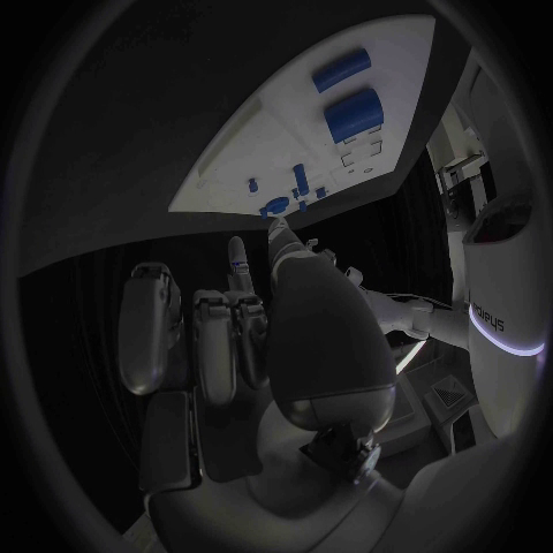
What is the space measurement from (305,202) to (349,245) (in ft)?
3.047

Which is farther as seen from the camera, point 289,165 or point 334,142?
point 289,165

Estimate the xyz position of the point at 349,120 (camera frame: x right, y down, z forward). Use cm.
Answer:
(7.9, -12.9, 11.6)

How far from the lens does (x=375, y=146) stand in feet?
0.567

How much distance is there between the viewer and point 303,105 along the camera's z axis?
12.1 centimetres

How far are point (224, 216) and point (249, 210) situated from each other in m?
0.067

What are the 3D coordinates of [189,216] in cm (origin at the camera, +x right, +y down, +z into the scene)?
(-18.1, -10.5, 30.0)

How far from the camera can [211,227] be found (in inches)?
16.28

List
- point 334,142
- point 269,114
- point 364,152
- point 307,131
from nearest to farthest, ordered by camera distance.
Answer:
1. point 269,114
2. point 334,142
3. point 307,131
4. point 364,152

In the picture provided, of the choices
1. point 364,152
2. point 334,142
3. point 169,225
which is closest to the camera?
point 334,142

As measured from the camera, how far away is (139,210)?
19.6cm

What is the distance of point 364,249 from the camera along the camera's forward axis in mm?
1156

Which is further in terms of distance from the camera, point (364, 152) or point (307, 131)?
point (364, 152)

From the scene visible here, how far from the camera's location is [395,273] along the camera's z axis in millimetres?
1100

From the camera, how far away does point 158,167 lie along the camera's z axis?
143 millimetres

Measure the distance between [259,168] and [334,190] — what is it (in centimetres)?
28.3

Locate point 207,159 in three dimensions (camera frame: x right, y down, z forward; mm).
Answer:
(-77, -112, 155)

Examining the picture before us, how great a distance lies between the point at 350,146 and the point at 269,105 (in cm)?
13.6

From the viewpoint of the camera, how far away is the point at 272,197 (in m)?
0.347

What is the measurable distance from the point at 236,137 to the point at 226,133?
0.016 metres

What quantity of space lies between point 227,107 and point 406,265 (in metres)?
1.547

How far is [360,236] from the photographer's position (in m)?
1.161
